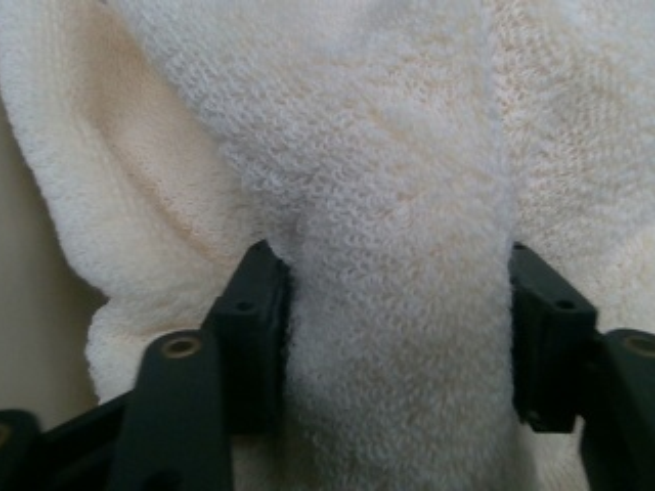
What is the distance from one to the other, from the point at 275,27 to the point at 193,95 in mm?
24

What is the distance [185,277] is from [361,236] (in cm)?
5.3

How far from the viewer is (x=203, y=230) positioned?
0.124m

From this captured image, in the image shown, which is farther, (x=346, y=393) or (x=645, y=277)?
(x=645, y=277)

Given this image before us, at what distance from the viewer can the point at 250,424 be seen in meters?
0.083

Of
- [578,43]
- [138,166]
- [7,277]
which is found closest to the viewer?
[578,43]

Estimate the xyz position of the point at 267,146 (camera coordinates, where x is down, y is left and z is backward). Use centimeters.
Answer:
(-2.1, 1.3, -9.5)

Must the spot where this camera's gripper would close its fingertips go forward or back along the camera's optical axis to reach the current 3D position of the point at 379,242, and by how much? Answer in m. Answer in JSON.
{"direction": "back", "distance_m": 0.026}

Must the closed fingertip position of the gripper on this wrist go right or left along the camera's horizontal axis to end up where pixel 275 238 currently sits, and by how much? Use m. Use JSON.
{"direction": "left", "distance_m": 0.025}

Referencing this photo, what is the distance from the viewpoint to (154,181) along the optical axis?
130mm

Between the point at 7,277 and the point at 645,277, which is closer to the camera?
the point at 645,277

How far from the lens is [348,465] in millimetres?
85

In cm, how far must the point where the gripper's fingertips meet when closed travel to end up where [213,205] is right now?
4.9

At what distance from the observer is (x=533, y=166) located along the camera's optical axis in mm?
109

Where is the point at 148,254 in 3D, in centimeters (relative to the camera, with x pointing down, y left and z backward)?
(0.2, 4.7, -11.6)

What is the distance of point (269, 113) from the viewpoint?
94mm

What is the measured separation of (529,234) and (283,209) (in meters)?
0.062

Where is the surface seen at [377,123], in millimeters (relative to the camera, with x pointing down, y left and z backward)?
(-25, -10, -91)

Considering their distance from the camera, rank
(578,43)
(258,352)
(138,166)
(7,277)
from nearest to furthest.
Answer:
(258,352) < (578,43) < (138,166) < (7,277)

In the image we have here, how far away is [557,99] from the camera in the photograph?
0.356 feet

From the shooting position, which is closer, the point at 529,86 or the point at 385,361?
the point at 385,361

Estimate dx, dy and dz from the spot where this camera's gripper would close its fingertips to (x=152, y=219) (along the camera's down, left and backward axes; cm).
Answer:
(-1.4, 6.2, -1.1)

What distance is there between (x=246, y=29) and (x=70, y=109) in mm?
64

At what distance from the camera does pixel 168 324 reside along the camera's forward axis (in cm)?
11.6

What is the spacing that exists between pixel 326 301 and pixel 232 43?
2.36 inches

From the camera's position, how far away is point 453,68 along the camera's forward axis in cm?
9.6

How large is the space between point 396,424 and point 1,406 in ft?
0.437
